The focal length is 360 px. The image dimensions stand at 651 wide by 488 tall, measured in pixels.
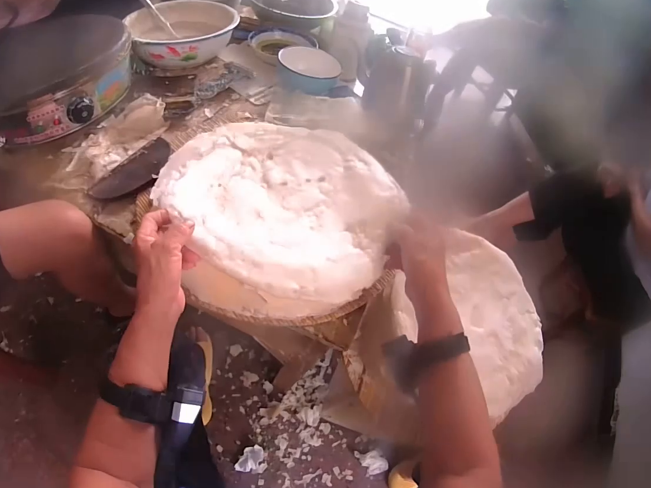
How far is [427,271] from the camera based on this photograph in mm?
410

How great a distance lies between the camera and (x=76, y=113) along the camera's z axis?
0.481 m

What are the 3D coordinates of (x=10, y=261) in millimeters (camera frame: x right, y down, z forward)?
(-433, 25, 359)

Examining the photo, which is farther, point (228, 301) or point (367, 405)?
point (367, 405)

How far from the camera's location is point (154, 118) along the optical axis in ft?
1.917

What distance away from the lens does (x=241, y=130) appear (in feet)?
1.914

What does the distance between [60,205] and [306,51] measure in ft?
2.013

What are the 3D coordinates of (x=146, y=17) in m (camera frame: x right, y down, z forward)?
(-0.433, -0.595, 0.709)

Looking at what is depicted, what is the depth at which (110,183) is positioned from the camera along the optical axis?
0.489 m

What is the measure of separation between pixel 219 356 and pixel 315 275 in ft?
1.791

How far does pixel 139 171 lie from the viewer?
50.8 cm

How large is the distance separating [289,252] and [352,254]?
0.276 ft

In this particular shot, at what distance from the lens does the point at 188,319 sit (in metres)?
0.855

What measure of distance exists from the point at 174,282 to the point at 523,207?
97.8cm

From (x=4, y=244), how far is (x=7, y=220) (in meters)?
0.033

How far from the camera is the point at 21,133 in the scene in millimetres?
443

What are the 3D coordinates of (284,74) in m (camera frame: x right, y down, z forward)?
(-0.082, -0.393, 0.765)

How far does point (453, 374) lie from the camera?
0.354 meters

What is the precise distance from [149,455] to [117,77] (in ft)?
2.110

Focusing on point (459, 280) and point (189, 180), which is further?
point (459, 280)

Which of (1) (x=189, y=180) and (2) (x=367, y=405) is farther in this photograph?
(2) (x=367, y=405)
